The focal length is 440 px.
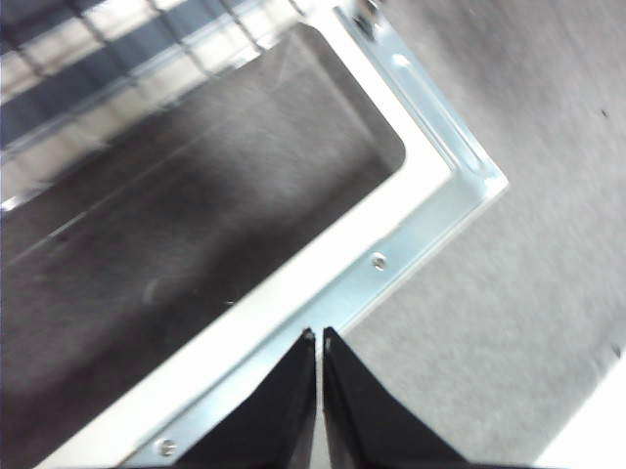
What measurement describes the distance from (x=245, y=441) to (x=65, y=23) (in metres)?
0.199

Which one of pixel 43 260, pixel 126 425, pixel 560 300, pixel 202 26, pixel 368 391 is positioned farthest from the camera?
pixel 560 300

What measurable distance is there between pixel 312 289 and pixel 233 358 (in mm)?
45

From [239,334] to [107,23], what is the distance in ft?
0.480

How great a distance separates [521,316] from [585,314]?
47mm

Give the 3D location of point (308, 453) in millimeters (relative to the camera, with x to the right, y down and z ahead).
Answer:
(-3, 48, 97)

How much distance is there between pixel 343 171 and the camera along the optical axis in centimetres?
25.9

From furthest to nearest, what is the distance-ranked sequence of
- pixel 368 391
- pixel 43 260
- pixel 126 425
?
pixel 43 260 → pixel 126 425 → pixel 368 391

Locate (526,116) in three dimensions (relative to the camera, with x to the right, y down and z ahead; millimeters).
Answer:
(137, -79, 296)

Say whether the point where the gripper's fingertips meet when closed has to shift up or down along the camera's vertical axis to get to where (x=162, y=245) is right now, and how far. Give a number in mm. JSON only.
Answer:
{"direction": "up", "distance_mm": 21}

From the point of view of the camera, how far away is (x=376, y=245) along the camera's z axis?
21.3cm

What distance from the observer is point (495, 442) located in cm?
26.0

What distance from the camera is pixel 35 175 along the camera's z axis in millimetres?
219

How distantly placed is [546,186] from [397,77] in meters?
0.135

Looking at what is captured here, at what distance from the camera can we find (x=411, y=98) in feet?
0.748

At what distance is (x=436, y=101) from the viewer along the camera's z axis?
23.0 centimetres

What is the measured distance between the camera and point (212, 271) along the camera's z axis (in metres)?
0.234

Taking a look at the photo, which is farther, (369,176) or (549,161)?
(549,161)

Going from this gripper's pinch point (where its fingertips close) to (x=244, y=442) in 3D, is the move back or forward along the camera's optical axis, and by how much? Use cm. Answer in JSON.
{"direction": "back", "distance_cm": 6.2}

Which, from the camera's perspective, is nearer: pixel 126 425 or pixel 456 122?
pixel 126 425

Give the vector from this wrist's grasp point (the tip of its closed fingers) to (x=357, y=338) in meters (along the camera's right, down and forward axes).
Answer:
(0.021, 0.031, 0.116)

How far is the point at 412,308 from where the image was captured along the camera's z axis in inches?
10.19

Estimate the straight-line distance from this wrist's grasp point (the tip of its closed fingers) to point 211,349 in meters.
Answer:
0.076

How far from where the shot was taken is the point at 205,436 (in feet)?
0.237

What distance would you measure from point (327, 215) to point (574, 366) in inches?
7.24

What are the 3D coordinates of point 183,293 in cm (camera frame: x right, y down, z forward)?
(-7.0, 3.0, 22.9)

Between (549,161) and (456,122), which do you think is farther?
(549,161)
